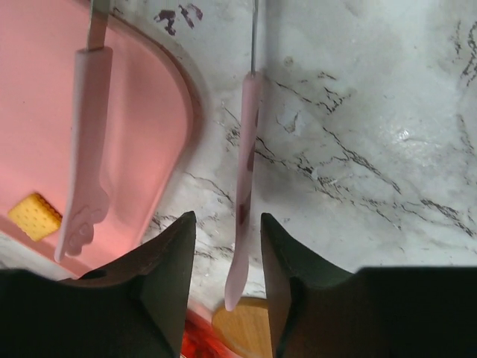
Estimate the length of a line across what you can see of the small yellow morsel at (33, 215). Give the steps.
True size ≈ 3.3 cm
Opposite edges: (20, 202), (51, 232)
Apparent size = √((51 - 20)² + (232 - 202)²) = 43 px
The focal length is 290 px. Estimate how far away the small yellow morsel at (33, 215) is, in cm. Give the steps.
Depth = focal length · true size / apparent size = 290 · 3.3 / 43 = 22.3 cm
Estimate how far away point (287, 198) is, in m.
0.156
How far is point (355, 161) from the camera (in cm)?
13.3
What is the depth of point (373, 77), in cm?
11.2
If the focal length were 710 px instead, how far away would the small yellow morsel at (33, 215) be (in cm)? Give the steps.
Depth = focal length · true size / apparent size = 710 · 3.3 / 43 = 54.5 cm
